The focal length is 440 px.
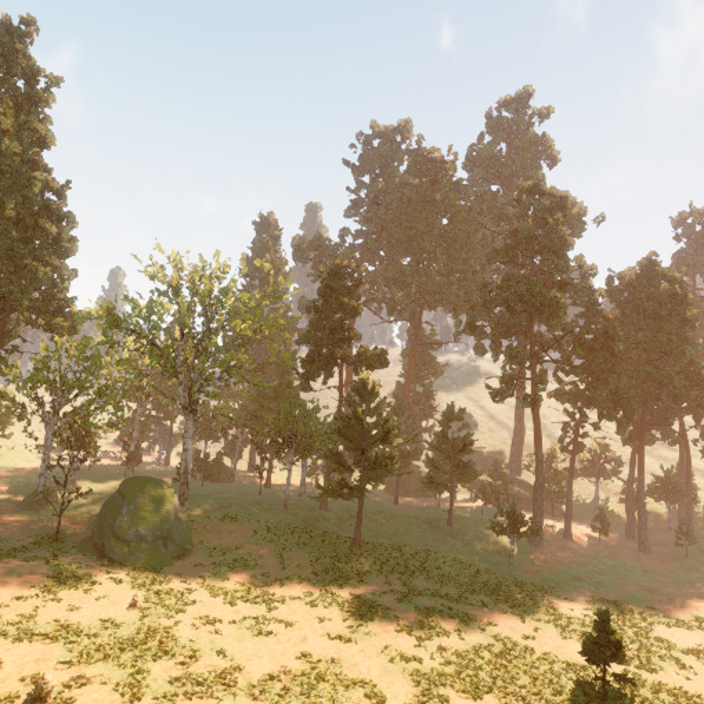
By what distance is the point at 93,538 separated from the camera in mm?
29324

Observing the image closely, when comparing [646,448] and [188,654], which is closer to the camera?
[188,654]

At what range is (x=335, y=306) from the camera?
41.4m

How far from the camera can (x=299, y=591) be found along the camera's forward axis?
88.6ft

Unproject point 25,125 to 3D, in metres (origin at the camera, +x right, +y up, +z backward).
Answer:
(-29.67, 20.54, -39.64)

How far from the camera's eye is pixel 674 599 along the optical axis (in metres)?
31.9

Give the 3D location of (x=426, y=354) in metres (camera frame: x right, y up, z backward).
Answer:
(10.71, -0.49, -64.63)

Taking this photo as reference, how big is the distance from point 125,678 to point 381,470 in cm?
2159

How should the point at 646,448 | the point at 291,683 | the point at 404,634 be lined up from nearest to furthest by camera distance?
the point at 291,683 < the point at 404,634 < the point at 646,448

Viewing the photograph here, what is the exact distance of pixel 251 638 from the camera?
2026cm

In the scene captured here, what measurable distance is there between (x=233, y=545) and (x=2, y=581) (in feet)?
47.6

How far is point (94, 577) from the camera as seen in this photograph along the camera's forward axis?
2388 centimetres

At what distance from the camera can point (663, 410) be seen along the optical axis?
153ft

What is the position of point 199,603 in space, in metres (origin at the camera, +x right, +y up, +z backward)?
(-8.15, -13.47, -22.92)

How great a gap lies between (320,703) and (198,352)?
29408 millimetres

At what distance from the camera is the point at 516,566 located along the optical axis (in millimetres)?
35922

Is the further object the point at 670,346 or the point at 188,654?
the point at 670,346

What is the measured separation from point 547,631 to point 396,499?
24598 millimetres

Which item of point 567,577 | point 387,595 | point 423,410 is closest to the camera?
point 387,595

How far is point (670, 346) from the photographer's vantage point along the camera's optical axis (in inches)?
1867

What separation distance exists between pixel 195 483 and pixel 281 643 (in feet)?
104

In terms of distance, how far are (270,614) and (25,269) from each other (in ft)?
112
